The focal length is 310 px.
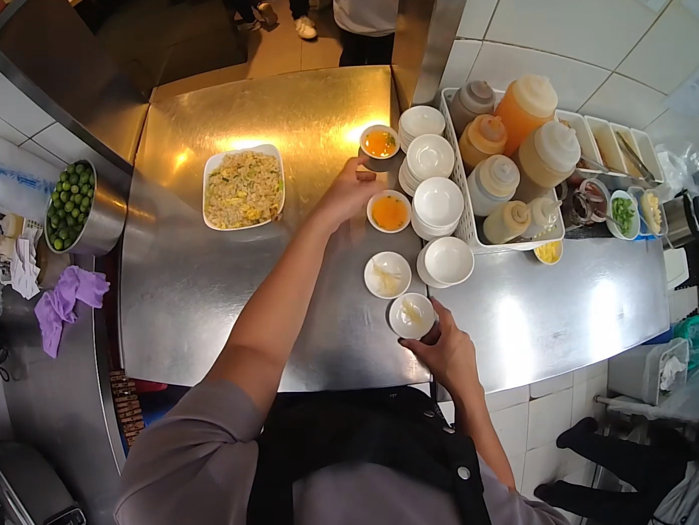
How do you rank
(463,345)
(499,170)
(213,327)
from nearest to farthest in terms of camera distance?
(499,170)
(463,345)
(213,327)

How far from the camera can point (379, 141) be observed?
52.5cm

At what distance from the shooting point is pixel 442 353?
408mm

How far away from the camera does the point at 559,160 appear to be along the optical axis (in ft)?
0.984

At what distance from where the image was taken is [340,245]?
0.559 meters

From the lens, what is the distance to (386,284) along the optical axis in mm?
487

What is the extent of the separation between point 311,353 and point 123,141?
60.2cm

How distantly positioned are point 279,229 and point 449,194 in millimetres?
289

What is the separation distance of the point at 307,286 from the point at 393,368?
0.201 metres

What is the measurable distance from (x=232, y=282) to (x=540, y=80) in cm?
57.0

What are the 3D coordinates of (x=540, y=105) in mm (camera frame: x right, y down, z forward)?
(254, -202, 312)

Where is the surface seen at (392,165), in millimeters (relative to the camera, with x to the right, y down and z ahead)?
(78, -176, 542)

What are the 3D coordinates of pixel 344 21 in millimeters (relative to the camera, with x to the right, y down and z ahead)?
(-16, -822, 829)

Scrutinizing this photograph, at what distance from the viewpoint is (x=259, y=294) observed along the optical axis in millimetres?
374

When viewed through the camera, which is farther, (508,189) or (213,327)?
(213,327)

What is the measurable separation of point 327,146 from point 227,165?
0.183m

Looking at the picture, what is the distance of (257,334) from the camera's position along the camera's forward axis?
35.9 centimetres

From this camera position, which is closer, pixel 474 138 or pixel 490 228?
pixel 474 138

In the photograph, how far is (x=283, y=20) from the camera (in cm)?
172.8

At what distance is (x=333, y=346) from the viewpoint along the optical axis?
496mm

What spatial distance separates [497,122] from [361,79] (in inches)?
13.31

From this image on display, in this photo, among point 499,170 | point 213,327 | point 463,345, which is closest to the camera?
point 499,170
